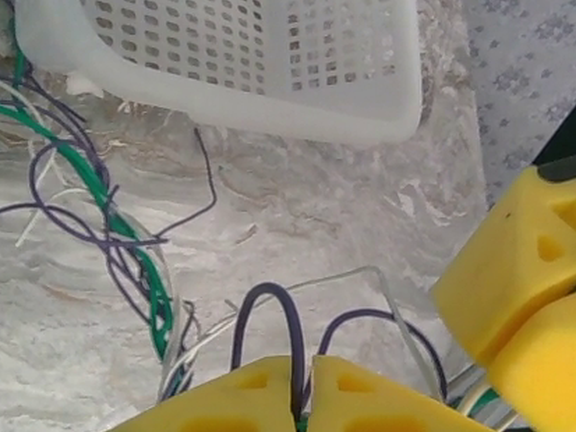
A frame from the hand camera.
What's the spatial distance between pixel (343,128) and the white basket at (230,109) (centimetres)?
8 centimetres
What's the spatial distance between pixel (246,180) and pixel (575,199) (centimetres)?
30 centimetres
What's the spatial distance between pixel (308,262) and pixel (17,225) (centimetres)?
23 centimetres
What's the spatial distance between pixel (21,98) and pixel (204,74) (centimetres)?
12 centimetres
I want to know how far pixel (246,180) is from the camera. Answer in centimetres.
38 centimetres
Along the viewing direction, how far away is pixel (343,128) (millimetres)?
290 millimetres
